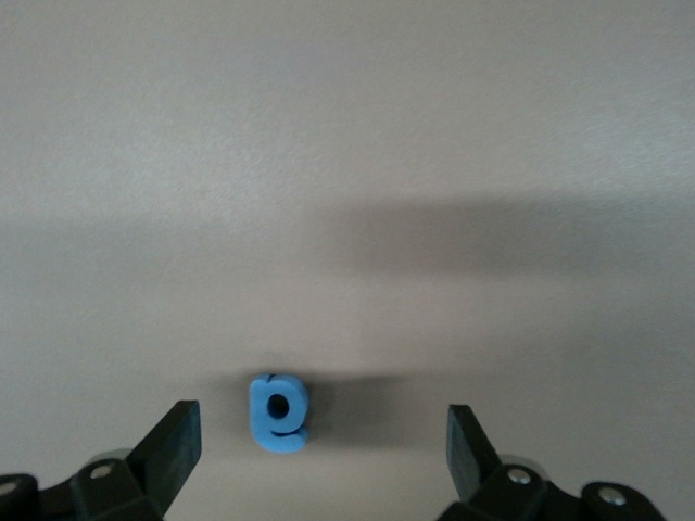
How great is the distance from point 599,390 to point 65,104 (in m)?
0.251

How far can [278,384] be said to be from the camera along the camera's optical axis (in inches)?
6.91

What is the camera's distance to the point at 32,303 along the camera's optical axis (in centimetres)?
18.5

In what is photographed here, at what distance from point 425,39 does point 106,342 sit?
0.603 ft

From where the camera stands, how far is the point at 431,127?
0.536 feet

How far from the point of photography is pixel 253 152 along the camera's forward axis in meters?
0.169

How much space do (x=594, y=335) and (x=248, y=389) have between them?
5.83 inches

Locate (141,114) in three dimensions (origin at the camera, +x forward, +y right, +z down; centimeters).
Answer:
(17.0, -8.5, -6.1)

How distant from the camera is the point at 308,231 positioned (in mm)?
173

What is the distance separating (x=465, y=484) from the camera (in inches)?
4.91

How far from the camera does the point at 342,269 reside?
0.571 feet

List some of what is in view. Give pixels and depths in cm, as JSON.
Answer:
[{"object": "blue letter", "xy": [280, 411], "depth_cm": 18.2}]

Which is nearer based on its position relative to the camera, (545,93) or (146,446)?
(146,446)

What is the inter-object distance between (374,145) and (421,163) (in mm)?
20

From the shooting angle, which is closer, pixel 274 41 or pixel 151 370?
pixel 274 41

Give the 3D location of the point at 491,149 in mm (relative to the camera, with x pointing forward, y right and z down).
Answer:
(163, 55, -45)

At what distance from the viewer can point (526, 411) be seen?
0.178 meters

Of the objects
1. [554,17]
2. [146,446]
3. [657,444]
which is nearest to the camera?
[146,446]
